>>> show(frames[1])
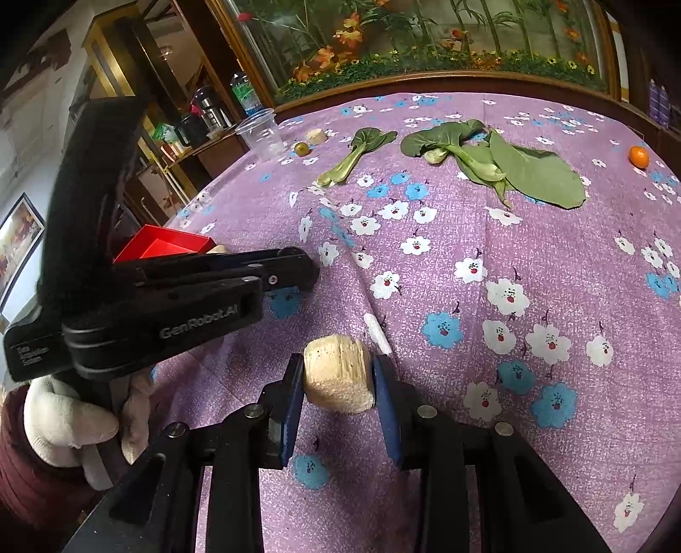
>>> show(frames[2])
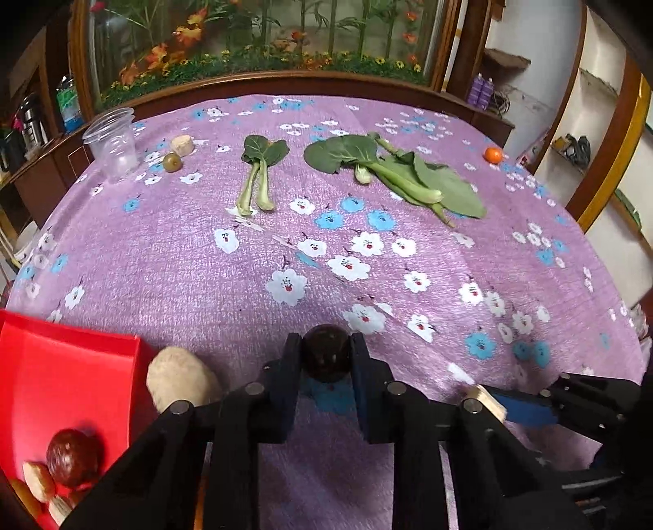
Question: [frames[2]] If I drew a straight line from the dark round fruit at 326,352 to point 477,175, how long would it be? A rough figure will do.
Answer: 36cm

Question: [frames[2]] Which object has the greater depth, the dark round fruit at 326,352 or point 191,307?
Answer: Point 191,307

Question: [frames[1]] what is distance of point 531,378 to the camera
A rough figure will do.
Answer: 9cm

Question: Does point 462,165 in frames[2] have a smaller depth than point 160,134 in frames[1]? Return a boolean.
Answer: True

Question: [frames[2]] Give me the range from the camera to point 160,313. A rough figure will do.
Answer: 14cm

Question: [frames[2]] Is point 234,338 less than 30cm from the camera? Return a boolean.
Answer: True

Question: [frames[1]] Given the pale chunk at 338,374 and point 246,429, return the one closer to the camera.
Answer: Point 246,429

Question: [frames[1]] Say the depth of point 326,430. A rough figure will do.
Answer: 12cm

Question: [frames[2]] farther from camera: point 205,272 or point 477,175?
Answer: Point 477,175

